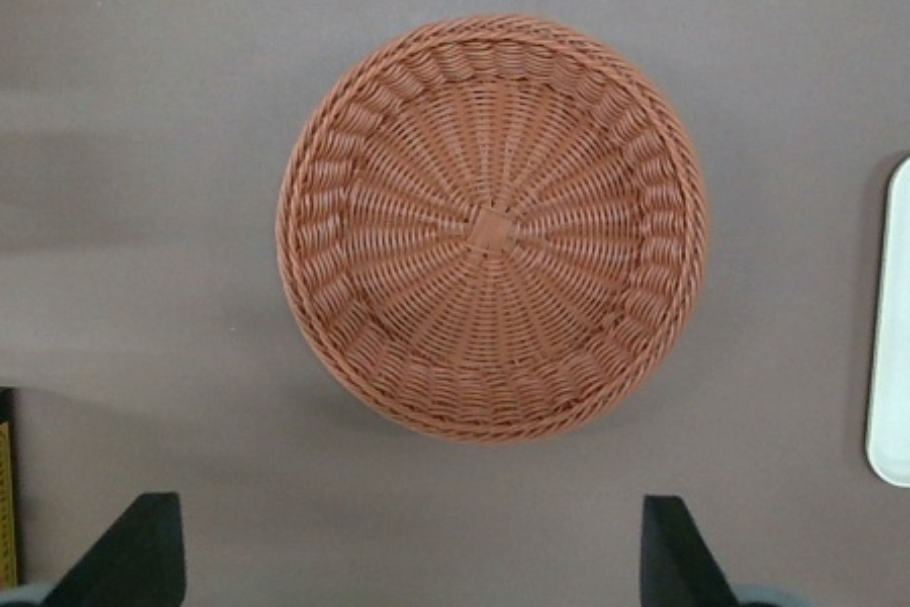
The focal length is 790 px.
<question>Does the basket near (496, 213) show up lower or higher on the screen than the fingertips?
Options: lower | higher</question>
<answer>higher</answer>
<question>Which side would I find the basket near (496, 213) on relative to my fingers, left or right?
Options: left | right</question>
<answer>right</answer>
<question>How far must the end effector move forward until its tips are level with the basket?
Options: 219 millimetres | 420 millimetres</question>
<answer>420 millimetres</answer>
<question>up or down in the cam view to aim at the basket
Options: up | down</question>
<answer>up</answer>
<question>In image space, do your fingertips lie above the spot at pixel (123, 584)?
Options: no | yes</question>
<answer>yes</answer>
